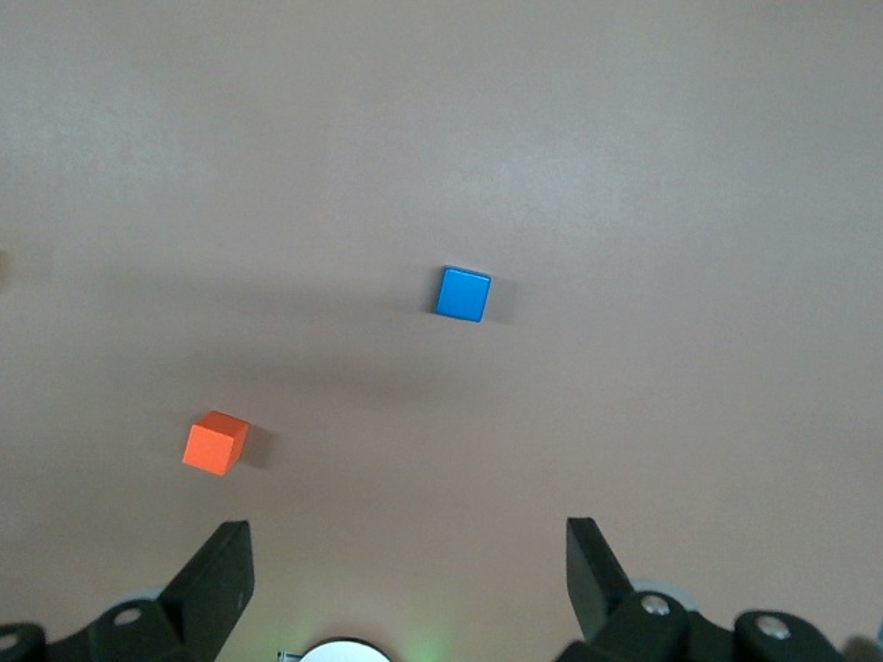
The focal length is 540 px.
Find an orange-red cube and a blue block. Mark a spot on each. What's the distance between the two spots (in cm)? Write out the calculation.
Orange-red cube: at (215, 442), depth: about 60.3 cm
Blue block: at (464, 293), depth: about 56.9 cm
Offset across the image: about 32.6 cm
Depth offset = 60.3 - 56.9 = 3.4 cm
Total distance = sqrt(offset across the image^2 + depth offset^2) = sqrt(32.6^2 + 3.4^2) = 32.8 cm
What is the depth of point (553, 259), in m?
0.605
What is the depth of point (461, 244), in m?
0.604
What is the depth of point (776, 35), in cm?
55.3
